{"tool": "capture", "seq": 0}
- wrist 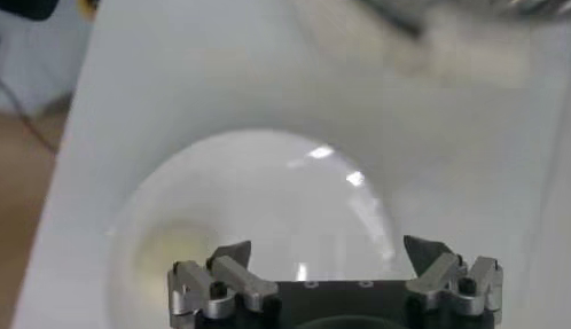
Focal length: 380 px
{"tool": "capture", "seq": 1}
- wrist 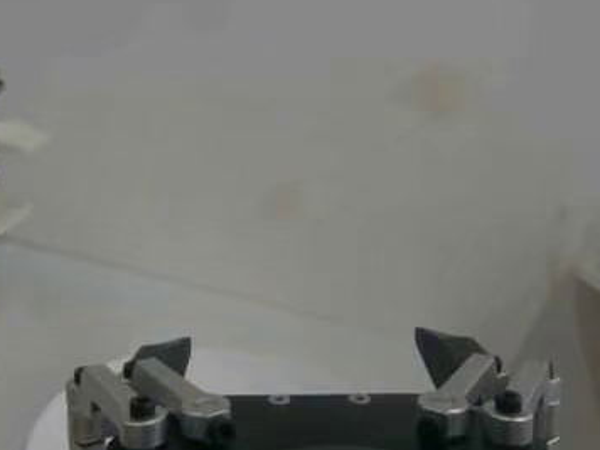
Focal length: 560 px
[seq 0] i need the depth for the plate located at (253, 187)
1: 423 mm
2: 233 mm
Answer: 1: 423 mm
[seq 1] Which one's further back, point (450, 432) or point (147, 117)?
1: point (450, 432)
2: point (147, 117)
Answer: 2: point (147, 117)
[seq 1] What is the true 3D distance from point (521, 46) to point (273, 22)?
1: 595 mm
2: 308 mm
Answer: 2: 308 mm
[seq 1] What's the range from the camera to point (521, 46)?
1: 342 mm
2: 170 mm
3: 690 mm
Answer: 3: 690 mm
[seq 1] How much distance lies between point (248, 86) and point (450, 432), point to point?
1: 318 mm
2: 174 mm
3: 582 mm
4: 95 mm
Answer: 3: 582 mm
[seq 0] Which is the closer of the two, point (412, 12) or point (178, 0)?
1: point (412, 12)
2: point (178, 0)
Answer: 1: point (412, 12)
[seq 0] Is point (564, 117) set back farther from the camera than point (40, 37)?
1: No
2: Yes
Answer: 1: No
